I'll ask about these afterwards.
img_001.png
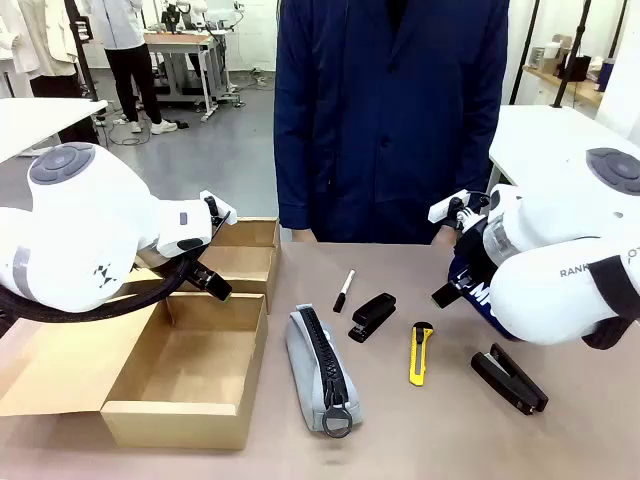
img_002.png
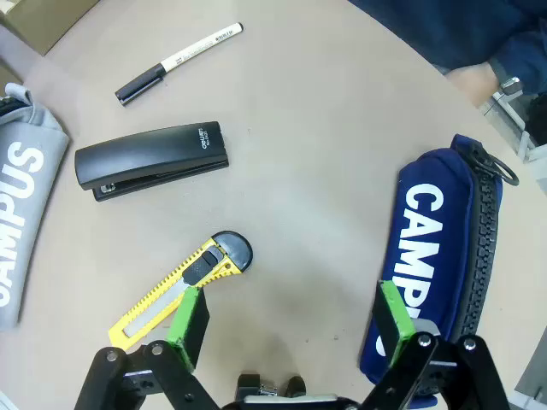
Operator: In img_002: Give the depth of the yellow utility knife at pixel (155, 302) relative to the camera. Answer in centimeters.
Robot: 23.2
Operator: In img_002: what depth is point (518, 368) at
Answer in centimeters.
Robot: 27.1
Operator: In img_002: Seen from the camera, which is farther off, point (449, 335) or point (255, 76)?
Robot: point (255, 76)
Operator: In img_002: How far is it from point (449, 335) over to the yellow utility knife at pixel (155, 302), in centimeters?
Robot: 22.3
